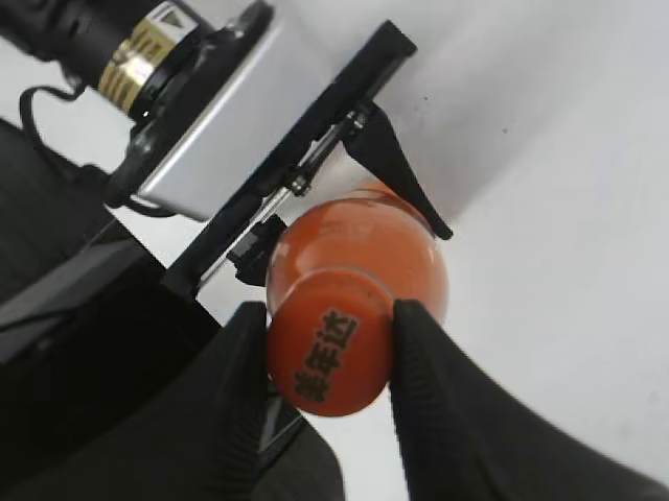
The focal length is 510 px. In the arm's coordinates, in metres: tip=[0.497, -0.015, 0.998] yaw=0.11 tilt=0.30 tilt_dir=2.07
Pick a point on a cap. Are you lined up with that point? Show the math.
Cap: pixel (325, 357)
Spot straight below the gripper: (332, 339)
Offset right in the picture ~ 0.000 m
Offset up in the picture ~ -0.001 m
Picture right, in the arm's axes = (cos(yaw), sin(yaw)) = (cos(0.11), sin(0.11)) = (0.994, 0.110)
Picture up, in the arm's axes = (-sin(yaw), cos(yaw)) = (-0.110, 0.994)
Move = offset right * picture right + offset up * picture up = 0.000 * (0.994, 0.110) + (-0.001) * (-0.110, 0.994) = (0.000, -0.001) m
Goal = tip + move = (0.497, -0.015) + (0.000, -0.001) = (0.497, -0.016) m
Length of the move = sqrt(0.000**2 + (-0.001)**2) = 0.001 m
Lined up (within 0.02 m)? 0.001 < 0.02, so yes
